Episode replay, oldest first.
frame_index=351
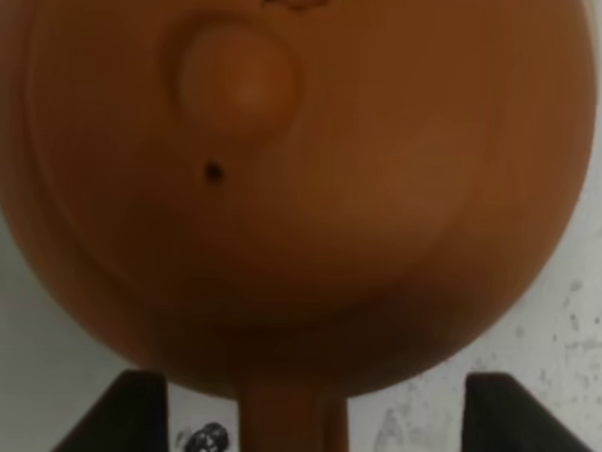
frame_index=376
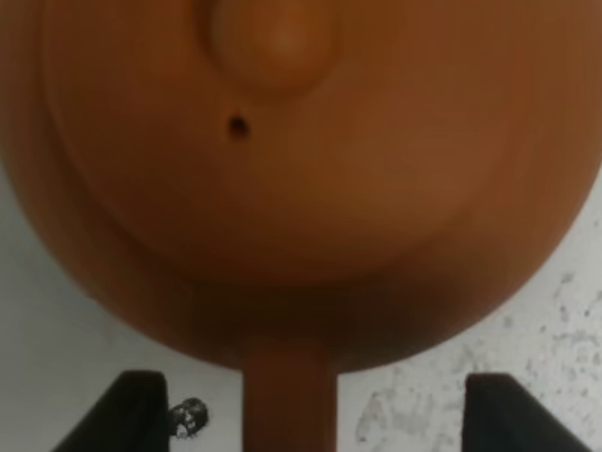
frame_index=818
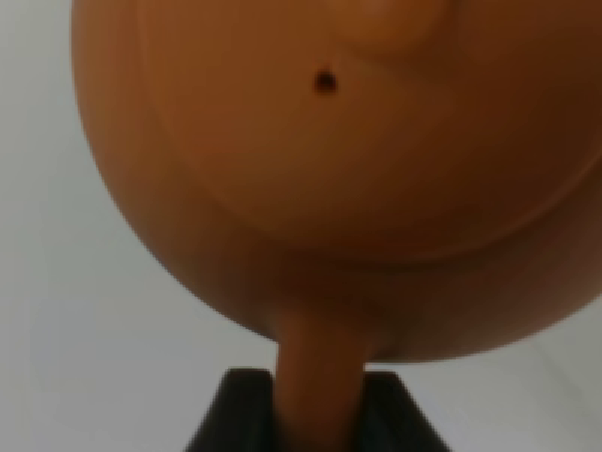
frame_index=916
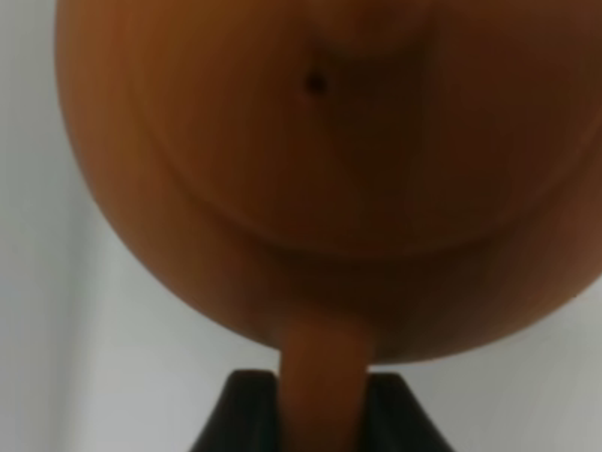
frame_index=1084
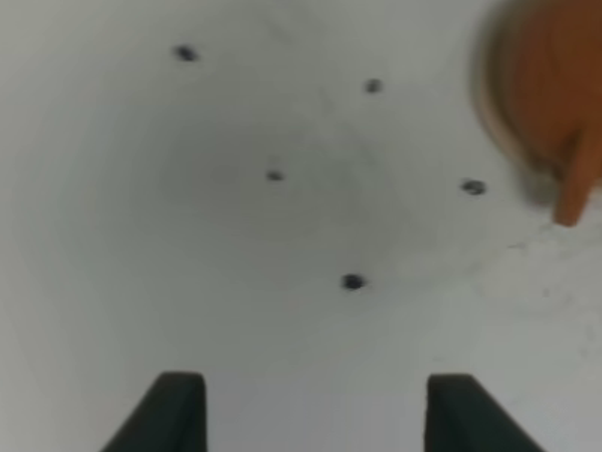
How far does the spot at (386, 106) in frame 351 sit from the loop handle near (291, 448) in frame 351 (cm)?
4.3
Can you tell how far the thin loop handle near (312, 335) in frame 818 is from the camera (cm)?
9.9
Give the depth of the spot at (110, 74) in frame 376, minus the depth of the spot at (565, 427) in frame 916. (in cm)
-17.9
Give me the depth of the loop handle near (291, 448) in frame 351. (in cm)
11.3
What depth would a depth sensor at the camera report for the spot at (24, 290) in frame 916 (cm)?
38.1
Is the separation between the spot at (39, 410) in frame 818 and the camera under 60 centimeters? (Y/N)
Y
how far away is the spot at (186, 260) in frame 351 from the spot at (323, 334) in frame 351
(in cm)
1.9
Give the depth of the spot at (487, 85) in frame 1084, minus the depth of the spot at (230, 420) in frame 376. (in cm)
22.8
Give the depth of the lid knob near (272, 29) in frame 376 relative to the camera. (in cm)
9.6
